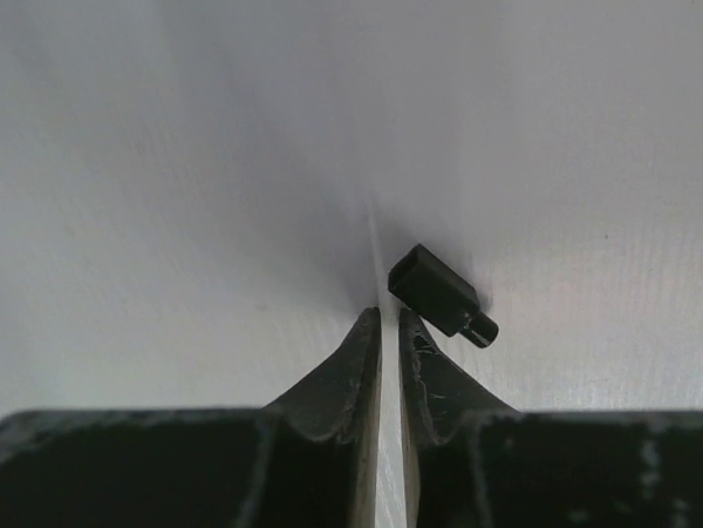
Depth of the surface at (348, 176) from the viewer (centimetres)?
13.2 cm
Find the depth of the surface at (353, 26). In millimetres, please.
115 mm
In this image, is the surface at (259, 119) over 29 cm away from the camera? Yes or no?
no
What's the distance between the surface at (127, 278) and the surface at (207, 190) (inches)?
1.6 in
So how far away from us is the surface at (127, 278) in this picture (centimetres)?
15.4 cm
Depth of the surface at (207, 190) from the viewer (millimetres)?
138 mm
